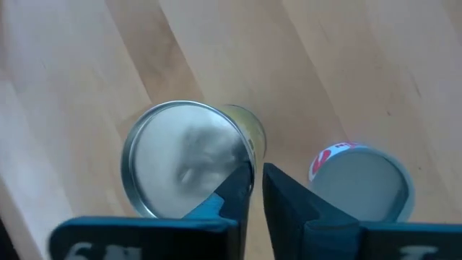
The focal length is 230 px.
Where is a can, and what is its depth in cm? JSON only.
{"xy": [193, 139], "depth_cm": 13.2}
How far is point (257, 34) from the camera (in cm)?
19.2
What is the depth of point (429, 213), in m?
0.18
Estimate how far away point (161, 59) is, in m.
0.21
